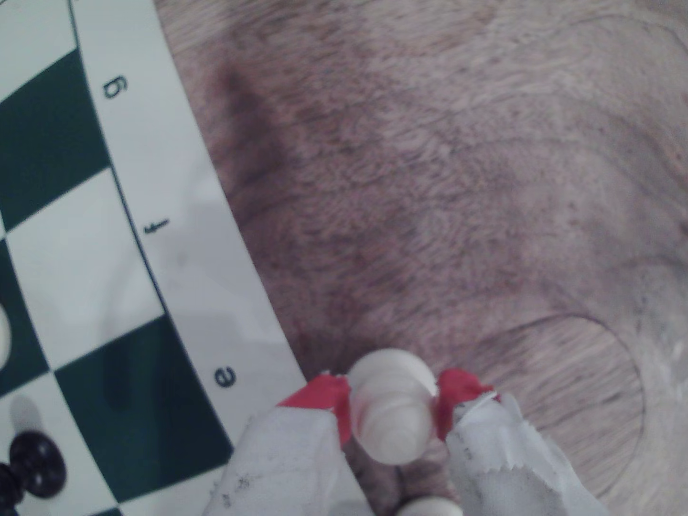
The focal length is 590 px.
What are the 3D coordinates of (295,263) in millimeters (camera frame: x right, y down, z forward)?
(-11, 1, 131)

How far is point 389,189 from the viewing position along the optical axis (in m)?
0.132

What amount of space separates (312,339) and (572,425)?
66 millimetres

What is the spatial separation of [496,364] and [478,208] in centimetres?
3.6

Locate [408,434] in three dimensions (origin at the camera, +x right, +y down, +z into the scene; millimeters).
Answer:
(12, 32, 104)

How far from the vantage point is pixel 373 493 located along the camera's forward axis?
0.128 meters

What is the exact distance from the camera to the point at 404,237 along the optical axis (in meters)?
0.131

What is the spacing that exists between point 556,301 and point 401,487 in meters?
0.057

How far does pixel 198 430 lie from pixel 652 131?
0.136 m

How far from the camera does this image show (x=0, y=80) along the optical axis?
0.133 metres

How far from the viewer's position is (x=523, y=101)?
0.133m

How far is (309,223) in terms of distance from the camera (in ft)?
0.431

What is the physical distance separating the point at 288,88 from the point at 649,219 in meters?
0.095

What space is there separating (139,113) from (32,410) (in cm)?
8.1

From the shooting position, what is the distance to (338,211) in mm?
132

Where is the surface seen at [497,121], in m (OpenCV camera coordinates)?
(0.036, -0.033, 0.133)

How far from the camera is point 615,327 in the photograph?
130 mm

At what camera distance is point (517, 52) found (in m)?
0.134
